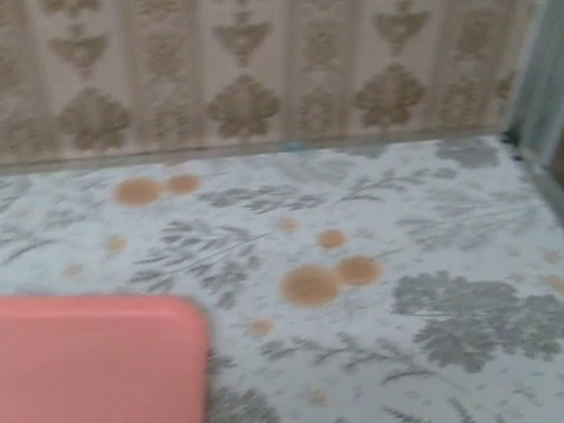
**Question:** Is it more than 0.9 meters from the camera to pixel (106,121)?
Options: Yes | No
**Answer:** No

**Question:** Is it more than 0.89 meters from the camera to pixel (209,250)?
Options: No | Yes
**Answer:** No

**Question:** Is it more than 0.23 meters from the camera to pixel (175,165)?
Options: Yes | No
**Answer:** Yes

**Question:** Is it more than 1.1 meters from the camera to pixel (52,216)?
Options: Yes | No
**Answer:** No

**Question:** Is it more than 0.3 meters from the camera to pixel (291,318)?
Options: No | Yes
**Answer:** Yes

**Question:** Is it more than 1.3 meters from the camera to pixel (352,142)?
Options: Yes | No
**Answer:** No

